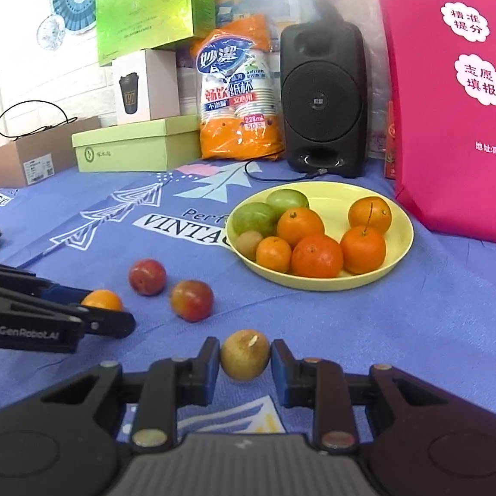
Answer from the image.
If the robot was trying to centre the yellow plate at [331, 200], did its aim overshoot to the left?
yes
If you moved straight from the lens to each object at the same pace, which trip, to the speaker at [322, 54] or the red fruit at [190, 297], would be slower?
the speaker
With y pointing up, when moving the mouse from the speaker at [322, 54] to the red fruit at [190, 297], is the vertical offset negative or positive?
negative
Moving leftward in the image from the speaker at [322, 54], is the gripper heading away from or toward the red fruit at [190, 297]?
toward
